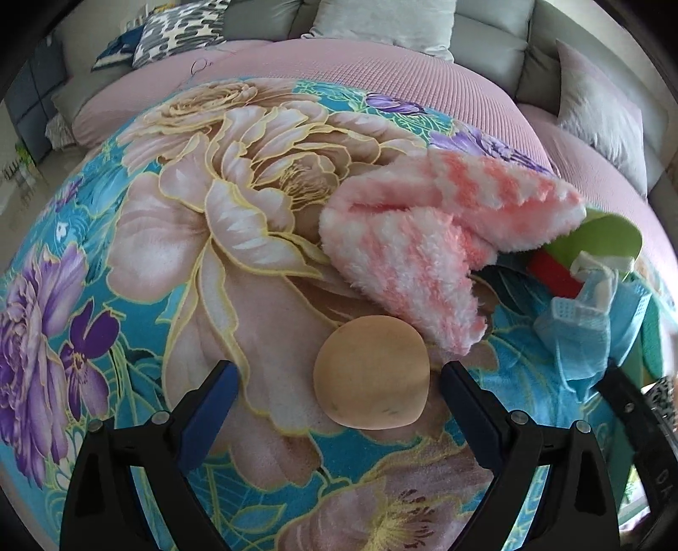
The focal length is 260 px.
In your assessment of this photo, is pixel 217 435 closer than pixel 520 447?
No

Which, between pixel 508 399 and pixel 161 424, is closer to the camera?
pixel 161 424

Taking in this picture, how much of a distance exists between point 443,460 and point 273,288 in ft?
0.388

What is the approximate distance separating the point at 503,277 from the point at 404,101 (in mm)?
253

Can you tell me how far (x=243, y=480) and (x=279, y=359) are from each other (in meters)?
0.061

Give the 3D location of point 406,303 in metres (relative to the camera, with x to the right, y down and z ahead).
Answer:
(0.030, 0.005, 0.111)

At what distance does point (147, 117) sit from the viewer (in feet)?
0.678

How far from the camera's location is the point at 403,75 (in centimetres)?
29.7

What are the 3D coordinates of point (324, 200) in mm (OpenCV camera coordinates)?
(-8, -55, 151)

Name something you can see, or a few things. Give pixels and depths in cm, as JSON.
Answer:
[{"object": "tan puff", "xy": [371, 373], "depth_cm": 9.7}, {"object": "floral blanket", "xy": [178, 254], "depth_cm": 13.1}]

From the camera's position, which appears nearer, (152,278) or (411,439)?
(411,439)

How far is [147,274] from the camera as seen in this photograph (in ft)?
0.406

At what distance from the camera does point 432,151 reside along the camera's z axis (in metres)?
0.122

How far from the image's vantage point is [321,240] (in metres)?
0.127

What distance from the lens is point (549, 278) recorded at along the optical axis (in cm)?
11.3

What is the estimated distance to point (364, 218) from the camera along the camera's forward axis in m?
0.118

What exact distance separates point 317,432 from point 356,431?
0.017 metres

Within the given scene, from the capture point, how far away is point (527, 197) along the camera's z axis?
3.17 inches
